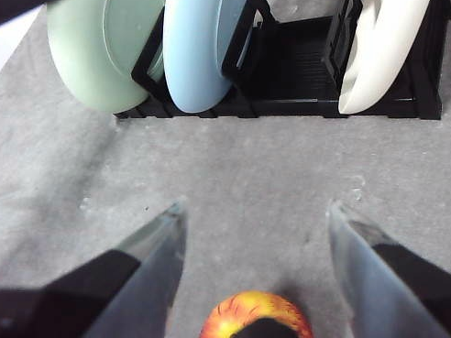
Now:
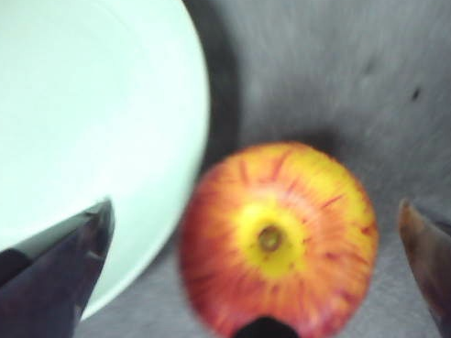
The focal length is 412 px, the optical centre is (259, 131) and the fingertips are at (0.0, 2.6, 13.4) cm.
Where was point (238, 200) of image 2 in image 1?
[217, 323]
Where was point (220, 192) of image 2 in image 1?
[210, 322]
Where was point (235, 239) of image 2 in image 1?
out of view
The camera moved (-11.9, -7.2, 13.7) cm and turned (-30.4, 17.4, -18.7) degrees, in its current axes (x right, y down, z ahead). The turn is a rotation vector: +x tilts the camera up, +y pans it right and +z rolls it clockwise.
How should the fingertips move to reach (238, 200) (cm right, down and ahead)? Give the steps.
In image 1: (217, 323)
Lens distortion: small
Corrected for the turn = (217, 323) rotated by (30.4, -17.4, 18.7) degrees = (65, 56)
Parallax in x = 65 − 238 = -173 px
Pixels from centre = 65 − 259 = -194 px
Depth = (focal length × move right − pixels from centre × move ahead) / parallax = (412 × (-11.9) − (-194) × 13.7) / (-173) = (-4902.8 − (-2657.8)) / (-173) = -2245 / (-173) = 13.0 cm
Right of the camera = (x − centre x) × depth / focal length = (238 − 259) × 13.0 / 412 = -0.7 cm
Down from the camera = (y − centre y) × depth / focal length = (200 − 131) × 13.0 / 412 = 2.2 cm
From the fingertips = (right, down, depth) − fingertips = (-0.7, 2.2, 13.0) − (0.0, 2.6, 13.4) = (-0.7, -0.4, -0.4) cm
Between the fingers? yes
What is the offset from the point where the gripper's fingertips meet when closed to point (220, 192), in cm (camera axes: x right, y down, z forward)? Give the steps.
In image 1: (210, 322)
Lens distortion: small
Corrected for the turn = (210, 322) rotated by (30.4, -17.4, 18.7) degrees = (58, 53)
Parallax in x = 58 − 220 = -162 px
Pixels from centre = 58 − 259 = -201 px
Depth = (focal length × move right − pixels from centre × move ahead) / parallax = (412 × (-11.9) − (-201) × 13.7) / (-162) = (-4902.8 − (-2753.7)) / (-162) = -2149.1 / (-162) = 13.3 cm
Right of the camera = (x − centre x) × depth / focal length = (220 − 259) × 13.3 / 412 = -1.3 cm
Down from the camera = (y − centre y) × depth / focal length = (192 − 131) × 13.3 / 412 = 2.0 cm
From the fingertips = (right, down, depth) − fingertips = (-1.3, 2.0, 13.3) − (0.0, 2.6, 13.4) = (-1.3, -0.6, -0.1) cm
Between the fingers? yes
